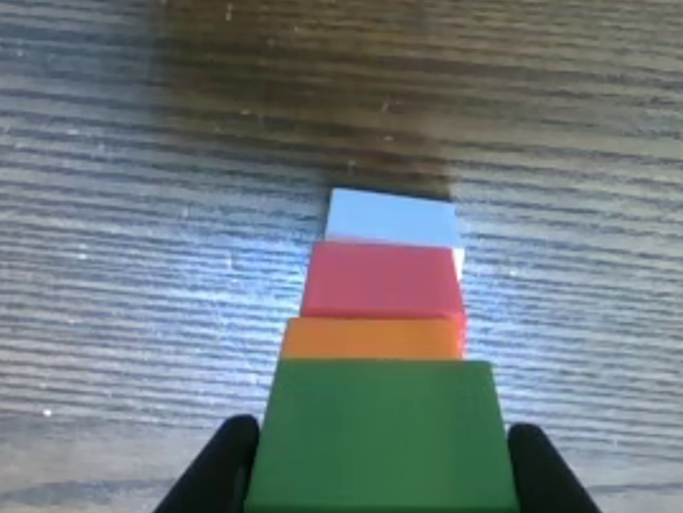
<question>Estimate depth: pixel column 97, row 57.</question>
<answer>16.9 cm</answer>
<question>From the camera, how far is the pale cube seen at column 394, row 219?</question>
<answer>16.8 cm</answer>
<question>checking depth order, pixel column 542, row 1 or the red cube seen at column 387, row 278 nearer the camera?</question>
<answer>the red cube seen at column 387, row 278</answer>
